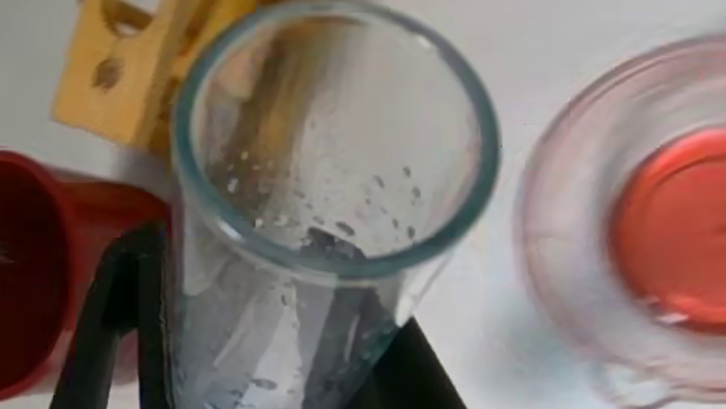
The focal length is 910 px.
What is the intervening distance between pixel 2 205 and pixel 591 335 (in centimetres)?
20.2

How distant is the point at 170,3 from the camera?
0.860 ft

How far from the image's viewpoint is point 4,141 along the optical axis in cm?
40.7

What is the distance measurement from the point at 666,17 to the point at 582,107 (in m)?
0.033

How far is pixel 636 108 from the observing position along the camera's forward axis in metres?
0.295

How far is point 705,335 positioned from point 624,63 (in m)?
0.083

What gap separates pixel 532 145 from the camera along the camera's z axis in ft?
1.010

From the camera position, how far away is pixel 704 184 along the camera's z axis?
28.5 centimetres

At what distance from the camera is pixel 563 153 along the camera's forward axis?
11.89 inches

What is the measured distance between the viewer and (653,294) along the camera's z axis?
0.937ft

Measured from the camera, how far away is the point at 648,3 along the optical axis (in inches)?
11.79

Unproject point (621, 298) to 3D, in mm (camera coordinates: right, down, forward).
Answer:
(74, 29, 289)

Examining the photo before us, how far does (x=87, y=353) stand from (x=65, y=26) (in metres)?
0.326

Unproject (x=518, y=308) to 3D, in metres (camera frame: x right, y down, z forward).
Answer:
(0.047, 0.033, 0.303)

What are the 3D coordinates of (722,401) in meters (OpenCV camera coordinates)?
(0.098, 0.056, 0.276)

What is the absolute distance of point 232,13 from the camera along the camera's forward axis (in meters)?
0.342
